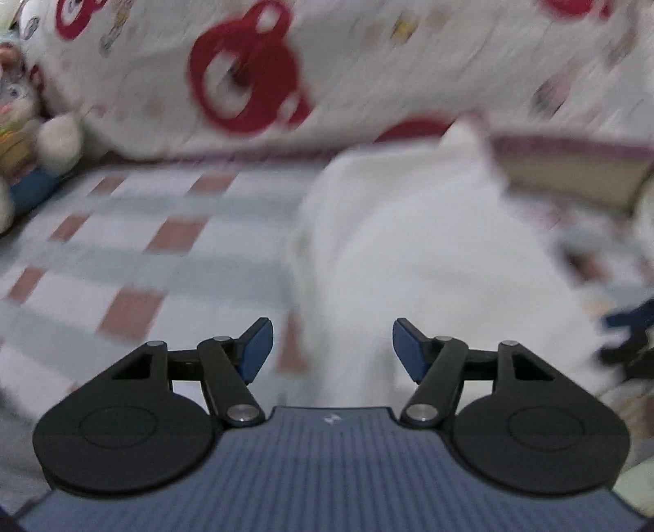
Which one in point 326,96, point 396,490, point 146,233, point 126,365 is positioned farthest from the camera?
point 326,96

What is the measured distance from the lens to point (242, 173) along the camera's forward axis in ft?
1.621

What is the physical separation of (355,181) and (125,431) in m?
0.274

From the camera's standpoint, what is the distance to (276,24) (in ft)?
1.221

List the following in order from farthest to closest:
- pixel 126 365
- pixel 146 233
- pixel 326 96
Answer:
pixel 326 96
pixel 146 233
pixel 126 365

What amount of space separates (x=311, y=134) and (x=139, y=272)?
0.348m

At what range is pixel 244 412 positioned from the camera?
6.0cm

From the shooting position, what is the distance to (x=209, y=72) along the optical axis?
43.0 centimetres

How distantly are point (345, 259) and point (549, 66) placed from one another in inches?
19.72

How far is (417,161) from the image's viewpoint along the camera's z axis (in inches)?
13.01

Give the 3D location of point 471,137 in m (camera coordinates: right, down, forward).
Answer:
(0.199, -0.162, 0.376)

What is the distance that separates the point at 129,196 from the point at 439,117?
0.545 m

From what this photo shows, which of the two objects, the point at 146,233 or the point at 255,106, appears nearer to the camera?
the point at 146,233

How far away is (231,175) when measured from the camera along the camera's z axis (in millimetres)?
489

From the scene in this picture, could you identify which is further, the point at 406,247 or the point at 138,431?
the point at 406,247

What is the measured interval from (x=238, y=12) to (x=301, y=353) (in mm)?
500

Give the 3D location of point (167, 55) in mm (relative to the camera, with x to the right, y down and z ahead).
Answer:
(-293, -352, 405)

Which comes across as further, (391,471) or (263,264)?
(263,264)

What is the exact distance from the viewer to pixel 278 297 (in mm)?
305

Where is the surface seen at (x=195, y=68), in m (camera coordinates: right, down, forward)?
(-0.237, -0.320, 0.425)

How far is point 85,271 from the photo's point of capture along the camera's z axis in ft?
1.015

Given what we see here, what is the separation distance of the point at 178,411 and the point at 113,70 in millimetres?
671

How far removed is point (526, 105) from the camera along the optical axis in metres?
0.405
